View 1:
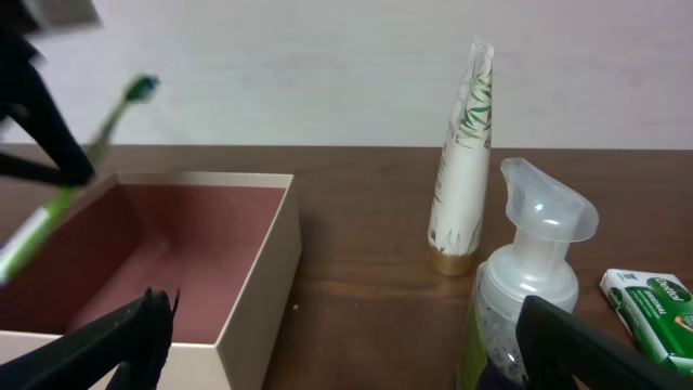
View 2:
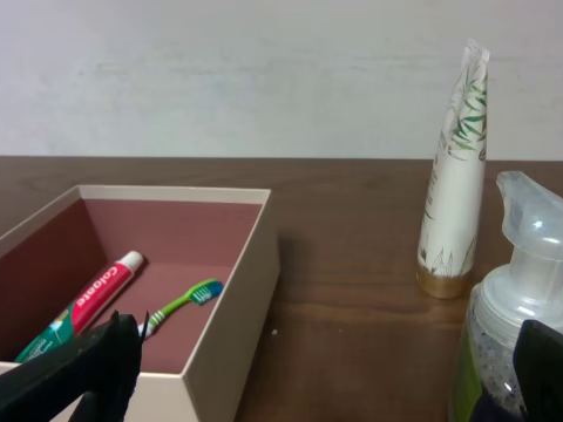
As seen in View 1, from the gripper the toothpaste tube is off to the right.
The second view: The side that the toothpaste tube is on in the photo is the left.
